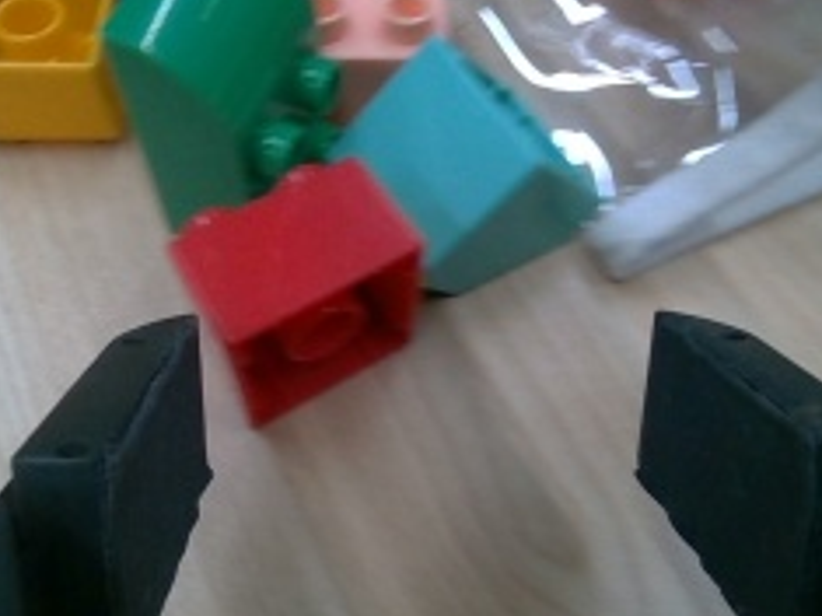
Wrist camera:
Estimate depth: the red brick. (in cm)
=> Approx. 10.3 centimeters
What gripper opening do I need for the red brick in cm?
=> Approx. 3.2 centimeters
